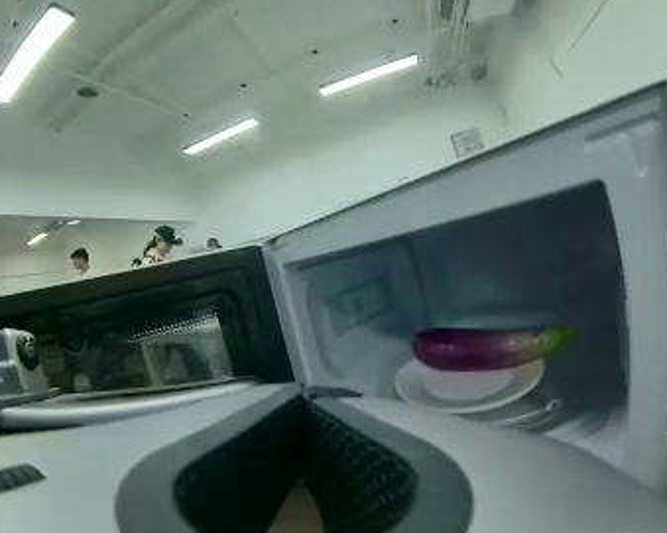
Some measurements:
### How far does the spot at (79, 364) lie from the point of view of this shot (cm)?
22.6

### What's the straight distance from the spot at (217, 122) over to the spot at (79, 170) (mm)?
2123

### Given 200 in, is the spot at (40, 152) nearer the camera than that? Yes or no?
Yes

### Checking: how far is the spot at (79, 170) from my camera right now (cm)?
305.9

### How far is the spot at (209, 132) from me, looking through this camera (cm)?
406.7

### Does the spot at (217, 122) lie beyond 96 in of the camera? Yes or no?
Yes

